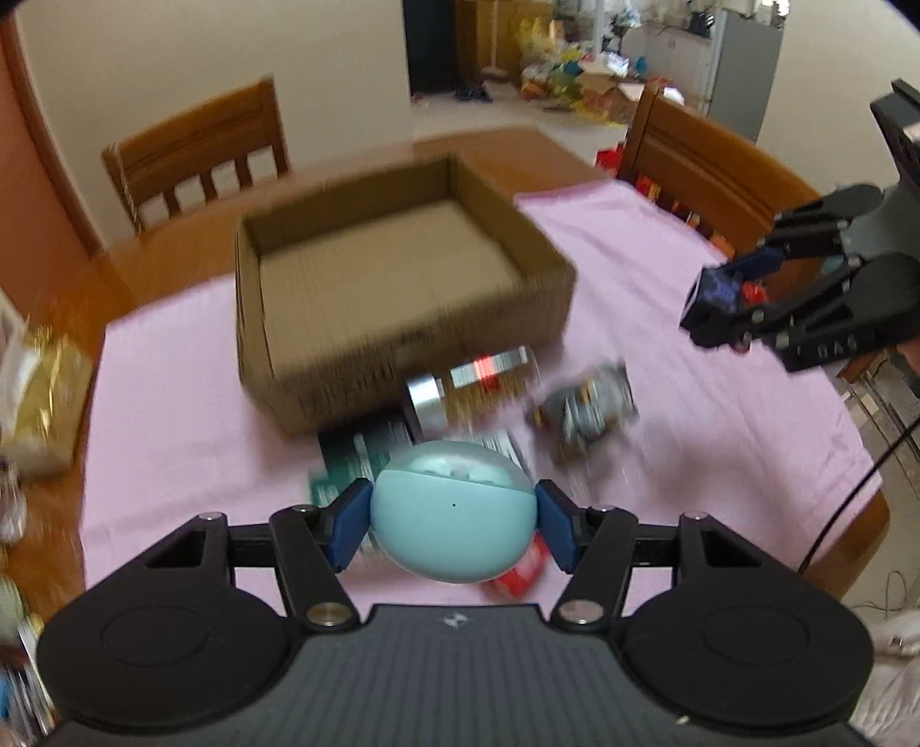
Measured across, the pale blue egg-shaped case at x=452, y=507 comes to 5.3 cm.
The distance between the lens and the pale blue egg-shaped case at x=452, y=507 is 12.5 cm.
